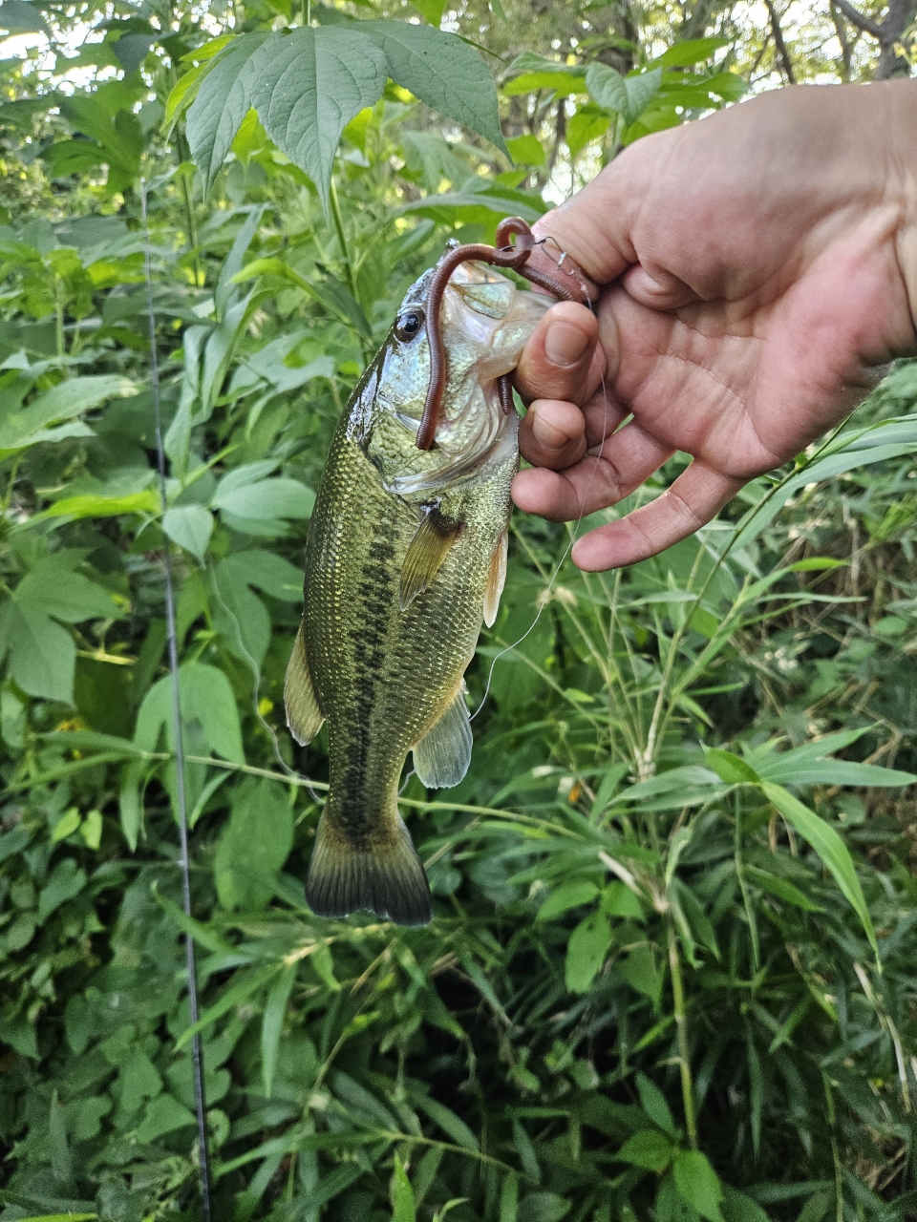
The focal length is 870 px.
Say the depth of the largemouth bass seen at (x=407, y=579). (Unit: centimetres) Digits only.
25.5
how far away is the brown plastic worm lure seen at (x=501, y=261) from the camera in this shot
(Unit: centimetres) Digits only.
23.6
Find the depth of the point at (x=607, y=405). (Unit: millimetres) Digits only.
309
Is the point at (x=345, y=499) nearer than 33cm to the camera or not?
yes
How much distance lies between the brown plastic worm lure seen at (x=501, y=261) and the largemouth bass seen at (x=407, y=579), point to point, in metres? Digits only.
0.091
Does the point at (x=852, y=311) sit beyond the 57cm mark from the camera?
no
